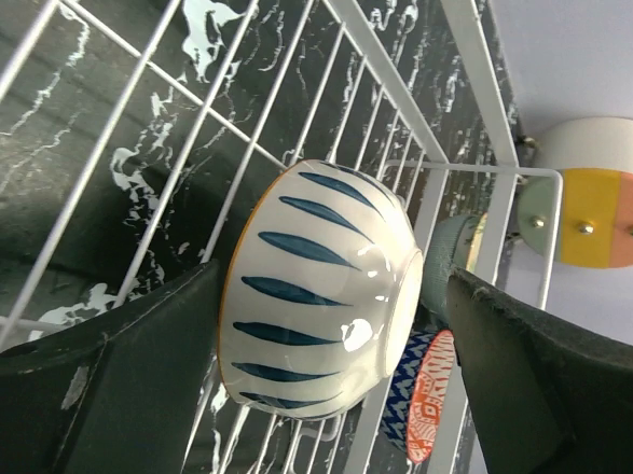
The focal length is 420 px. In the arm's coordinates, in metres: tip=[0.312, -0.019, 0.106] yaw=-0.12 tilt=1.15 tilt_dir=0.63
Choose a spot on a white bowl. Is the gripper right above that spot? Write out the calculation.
White bowl: at (321, 295)
Going straight down, the gripper lands at: (332, 272)
Gap right in the picture ≈ -0.016 m
Gap up in the picture ≈ -0.002 m
Picture right, in the arm's axes = (cos(yaw), sin(yaw)) = (cos(-0.12), sin(-0.12)) = (0.993, -0.120)
Picture up, in the arm's axes = (-sin(yaw), cos(yaw)) = (0.120, 0.993)
Move = gap right · picture right + gap up · picture up = -0.016 · (0.993, -0.120) + (-0.002) · (0.120, 0.993) = (-0.016, 0.000) m
Target = tip + move = (0.312, -0.019) + (-0.016, 0.000) = (0.296, -0.019) m
Length of the move = √((-0.016)² + 0.000²) = 0.016 m
Lined up (within 0.02 m)? 0.016 < 0.02, so yes
